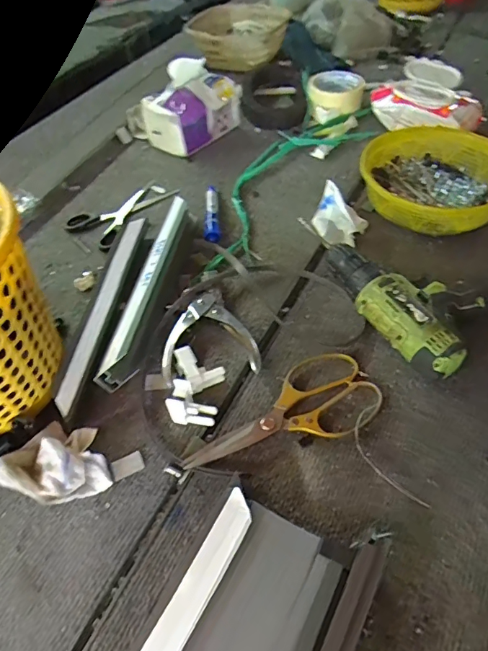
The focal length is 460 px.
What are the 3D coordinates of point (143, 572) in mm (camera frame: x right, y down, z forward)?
(-81, 199, 371)

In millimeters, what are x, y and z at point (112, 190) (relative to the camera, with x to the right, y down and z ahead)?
(-210, -215, 726)

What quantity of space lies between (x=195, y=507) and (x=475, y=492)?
24.3 cm

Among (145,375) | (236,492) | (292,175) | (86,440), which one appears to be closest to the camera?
(236,492)

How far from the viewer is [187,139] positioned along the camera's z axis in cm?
75.1

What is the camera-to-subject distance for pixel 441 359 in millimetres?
441

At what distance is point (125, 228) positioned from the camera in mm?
602

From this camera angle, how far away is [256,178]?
72.1 cm

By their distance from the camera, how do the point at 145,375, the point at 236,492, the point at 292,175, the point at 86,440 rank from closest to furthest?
the point at 236,492
the point at 86,440
the point at 145,375
the point at 292,175

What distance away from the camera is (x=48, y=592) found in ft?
1.193

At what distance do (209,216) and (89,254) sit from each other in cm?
17.3

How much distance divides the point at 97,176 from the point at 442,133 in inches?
21.40

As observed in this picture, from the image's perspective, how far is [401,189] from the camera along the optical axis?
2.115 feet

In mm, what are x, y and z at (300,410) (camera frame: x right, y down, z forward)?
(56, 83, 454)

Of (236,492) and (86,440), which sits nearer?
(236,492)

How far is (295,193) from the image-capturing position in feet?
2.261

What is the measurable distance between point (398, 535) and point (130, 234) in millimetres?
447

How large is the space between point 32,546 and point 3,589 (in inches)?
1.38

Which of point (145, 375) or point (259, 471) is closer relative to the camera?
point (259, 471)

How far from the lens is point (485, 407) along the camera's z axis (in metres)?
0.462

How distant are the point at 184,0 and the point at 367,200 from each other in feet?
5.815

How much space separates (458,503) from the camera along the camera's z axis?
0.400 meters

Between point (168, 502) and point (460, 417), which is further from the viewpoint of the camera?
point (460, 417)
